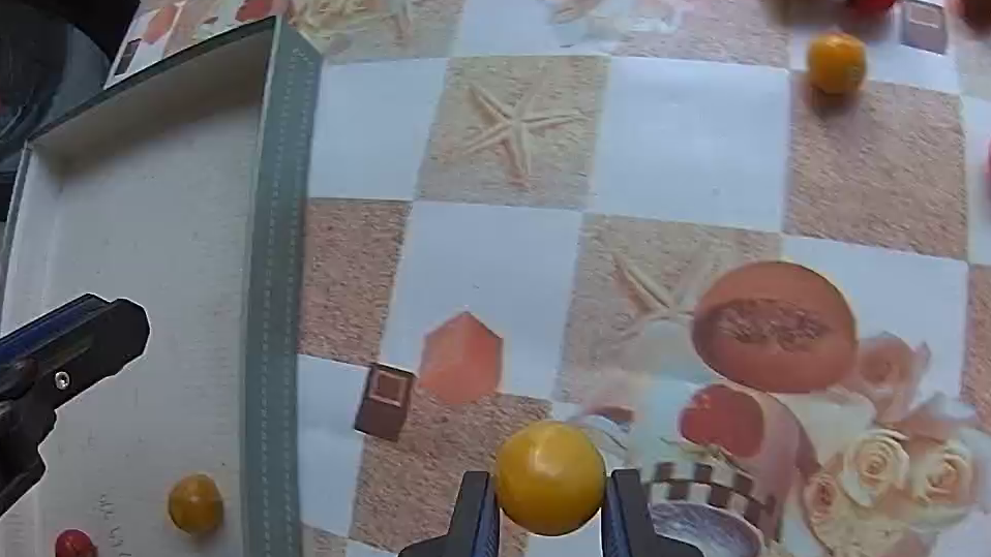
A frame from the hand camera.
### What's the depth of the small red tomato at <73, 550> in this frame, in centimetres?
Approximately 22.9 centimetres.

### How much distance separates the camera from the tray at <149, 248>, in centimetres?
Looks like 26.5 centimetres.

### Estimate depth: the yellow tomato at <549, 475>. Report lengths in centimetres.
Approximately 10.9 centimetres.

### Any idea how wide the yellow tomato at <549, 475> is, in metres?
That'd be about 0.020 metres.

